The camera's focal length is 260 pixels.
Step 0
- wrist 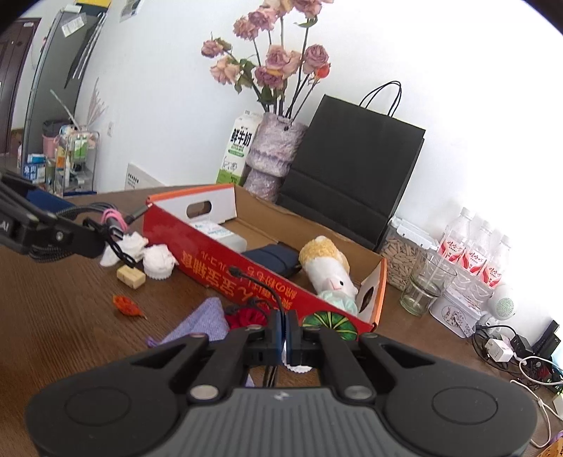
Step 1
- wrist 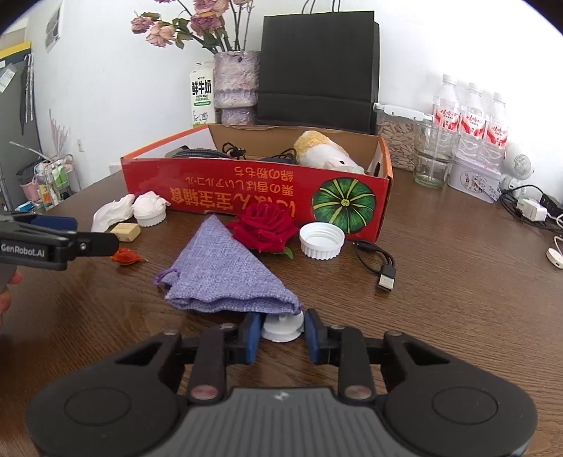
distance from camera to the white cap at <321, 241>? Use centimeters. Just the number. 23.2
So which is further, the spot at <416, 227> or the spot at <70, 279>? spot at <416, 227>
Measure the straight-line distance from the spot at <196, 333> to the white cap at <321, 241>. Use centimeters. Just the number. 13.2
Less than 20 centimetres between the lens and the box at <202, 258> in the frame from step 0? no
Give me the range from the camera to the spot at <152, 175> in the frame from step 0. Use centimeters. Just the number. 106.5
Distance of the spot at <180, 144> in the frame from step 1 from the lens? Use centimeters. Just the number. 39.0
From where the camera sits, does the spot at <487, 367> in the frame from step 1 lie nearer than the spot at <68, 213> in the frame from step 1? yes
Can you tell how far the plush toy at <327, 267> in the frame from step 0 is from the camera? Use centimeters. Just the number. 35.4
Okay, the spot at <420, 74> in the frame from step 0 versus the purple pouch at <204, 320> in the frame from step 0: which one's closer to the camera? purple pouch at <204, 320> in the frame from step 0
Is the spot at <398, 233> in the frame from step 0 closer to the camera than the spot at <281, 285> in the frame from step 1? no
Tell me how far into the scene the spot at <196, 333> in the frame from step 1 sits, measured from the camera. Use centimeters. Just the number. 16.4
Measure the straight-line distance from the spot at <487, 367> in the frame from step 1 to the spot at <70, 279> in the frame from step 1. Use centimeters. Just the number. 37.5
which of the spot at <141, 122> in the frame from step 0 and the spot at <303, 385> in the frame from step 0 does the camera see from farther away spot at <141, 122> in the frame from step 0
